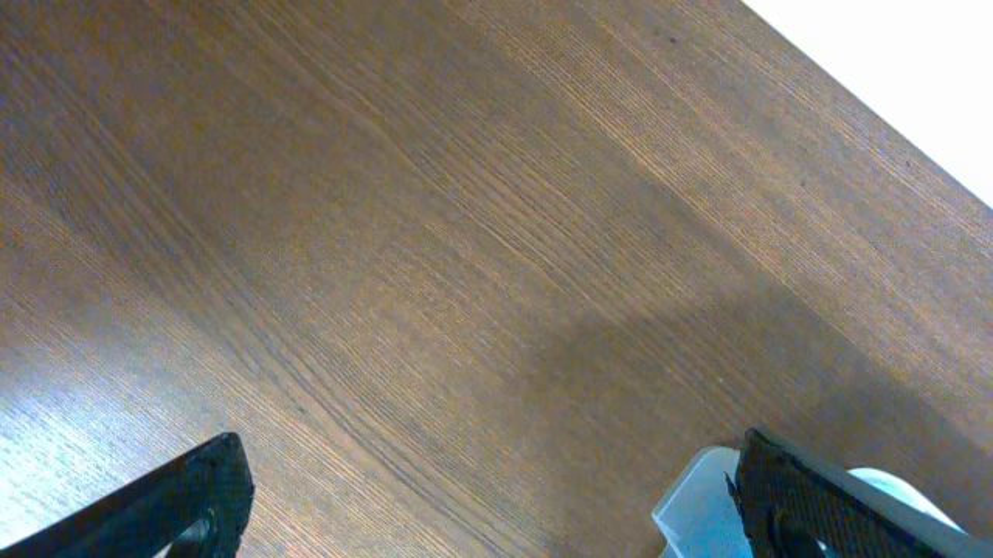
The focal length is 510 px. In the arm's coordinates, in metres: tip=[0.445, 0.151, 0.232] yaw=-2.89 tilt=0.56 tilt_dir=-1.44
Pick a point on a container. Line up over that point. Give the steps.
Container: pixel (695, 509)
Going straight down, the gripper lands at: (469, 365)
Offset right in the image ~ 0.152 m
Offset up in the image ~ -0.094 m
Image right, in the arm's axes = (cos(yaw), sin(yaw)) = (cos(-2.89), sin(-2.89)) = (-0.969, -0.249)
Image up, in the arm's axes = (-sin(yaw), cos(yaw)) = (0.249, -0.969)
Move = offset right * image right + offset up * image up = 0.152 * (-0.969, -0.249) + (-0.094) * (0.249, -0.969) = (-0.171, 0.053) m
New position = tip + move = (0.445, 0.151) + (-0.171, 0.053) = (0.274, 0.204) m
Distance to move = sqrt((-0.171)**2 + 0.053**2) = 0.179 m
Lined up already (within 0.02 m)? 0.179 >= 0.02, so no
